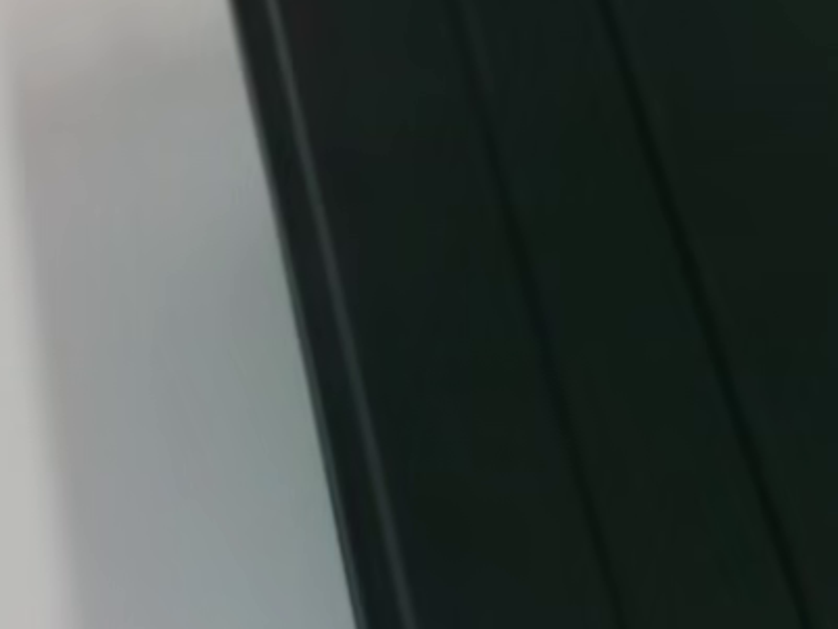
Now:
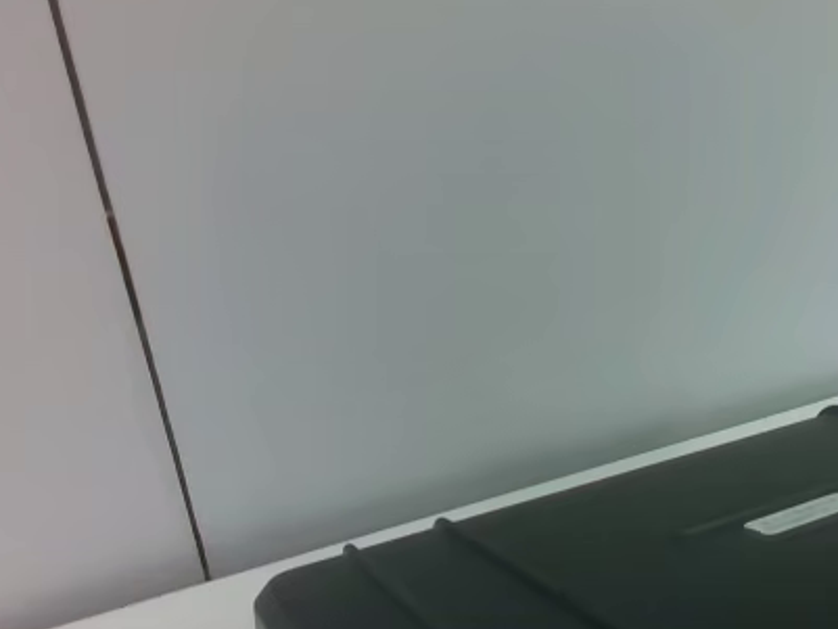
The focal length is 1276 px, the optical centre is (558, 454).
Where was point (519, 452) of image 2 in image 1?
out of view
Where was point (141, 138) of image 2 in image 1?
out of view
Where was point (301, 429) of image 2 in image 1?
out of view
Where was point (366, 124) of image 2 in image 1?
out of view
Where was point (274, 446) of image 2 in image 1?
out of view
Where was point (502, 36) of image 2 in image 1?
out of view
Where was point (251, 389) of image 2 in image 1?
out of view
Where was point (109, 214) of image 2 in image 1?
out of view
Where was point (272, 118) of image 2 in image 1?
out of view
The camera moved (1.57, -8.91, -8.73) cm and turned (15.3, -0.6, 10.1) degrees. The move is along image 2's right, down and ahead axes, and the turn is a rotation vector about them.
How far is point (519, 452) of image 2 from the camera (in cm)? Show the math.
Match in image 1: out of view, so can't triangulate
Estimated depth ≈ 49.9 cm
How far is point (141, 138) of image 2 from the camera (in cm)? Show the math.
Match in image 1: out of view, so can't triangulate
Estimated depth ≈ 33.3 cm
